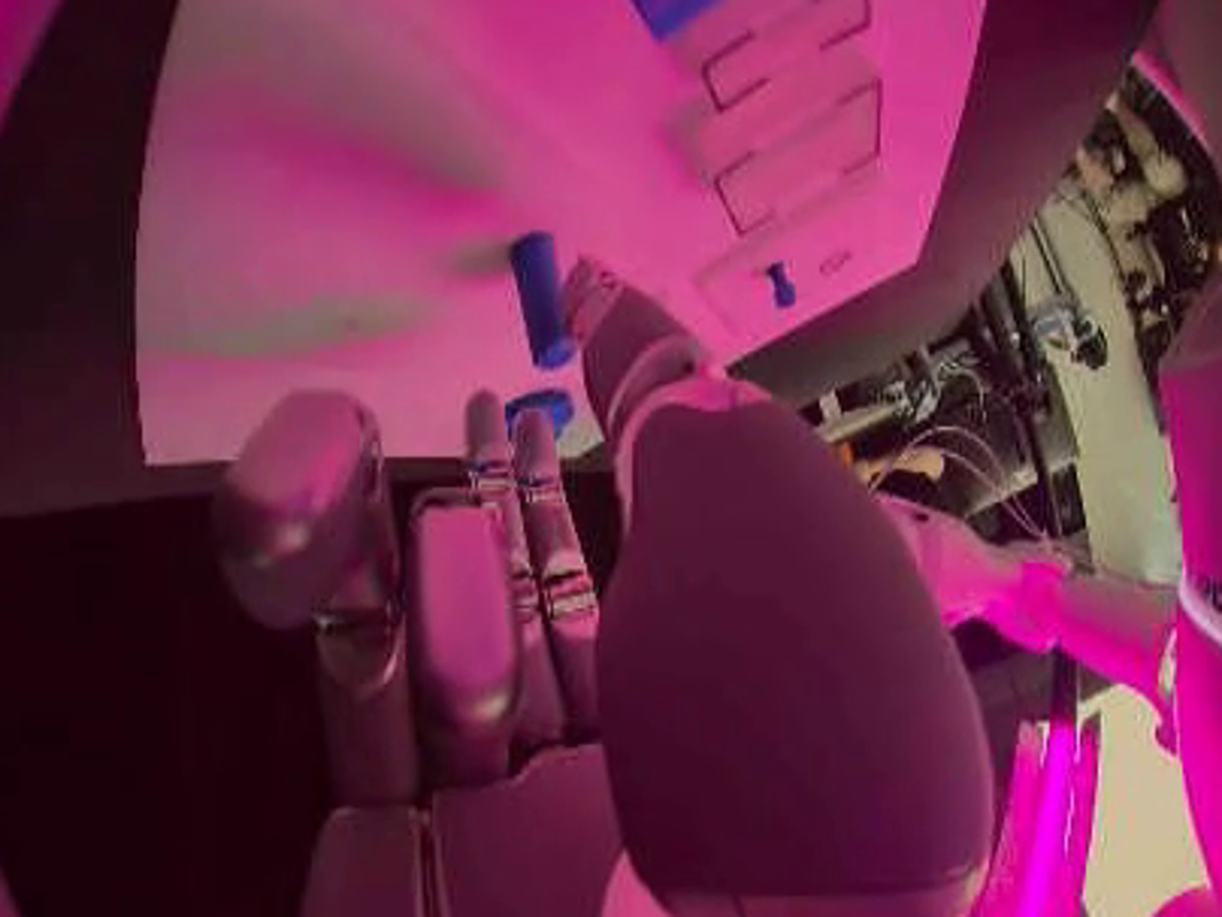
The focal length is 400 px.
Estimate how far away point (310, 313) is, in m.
0.119
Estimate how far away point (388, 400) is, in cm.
19.9
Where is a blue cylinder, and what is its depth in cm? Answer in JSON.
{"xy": [542, 304], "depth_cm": 12.6}
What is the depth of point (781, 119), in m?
0.106
